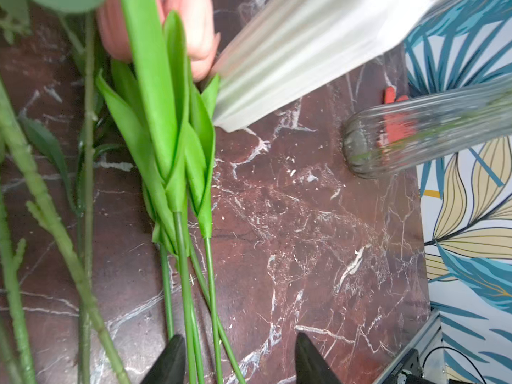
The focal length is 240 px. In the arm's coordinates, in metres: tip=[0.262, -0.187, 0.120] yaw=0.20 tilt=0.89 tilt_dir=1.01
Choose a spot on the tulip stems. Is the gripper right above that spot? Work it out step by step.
Tulip stems: pixel (184, 282)
Going straight down, the gripper lands at: (145, 295)
Error right in the picture ≈ 0.009 m
Error up in the picture ≈ 0.013 m
Picture right, in the arm's axes = (cos(yaw), sin(yaw)) = (cos(0.20), sin(0.20)) = (0.980, 0.199)
Picture up, in the arm's axes = (-sin(yaw), cos(yaw)) = (-0.199, 0.980)
Move = error right · picture right + error up · picture up = 0.009 · (0.980, 0.199) + 0.013 · (-0.199, 0.980) = (0.006, 0.015) m
Target = tip + move = (0.262, -0.187) + (0.006, 0.015) = (0.268, -0.172) m
Length of the move = √(0.006² + 0.015²) = 0.016 m
Lined up (within 0.02 m)? 0.016 < 0.02, so yes
